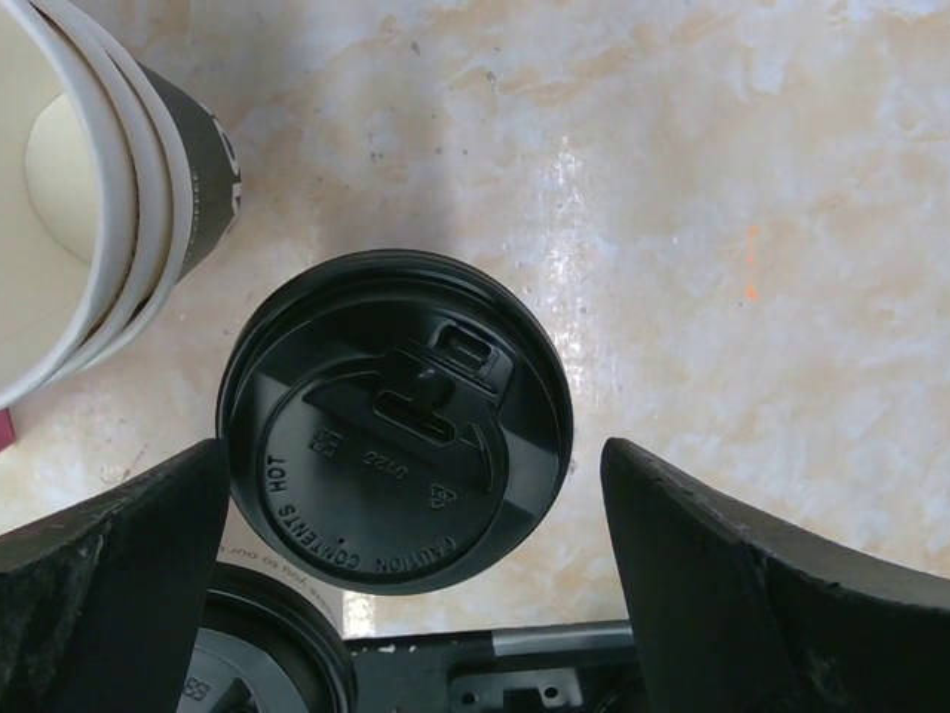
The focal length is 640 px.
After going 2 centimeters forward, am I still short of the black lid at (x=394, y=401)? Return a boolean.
false
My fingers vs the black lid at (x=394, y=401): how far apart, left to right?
It comes to 0.5 centimeters left.
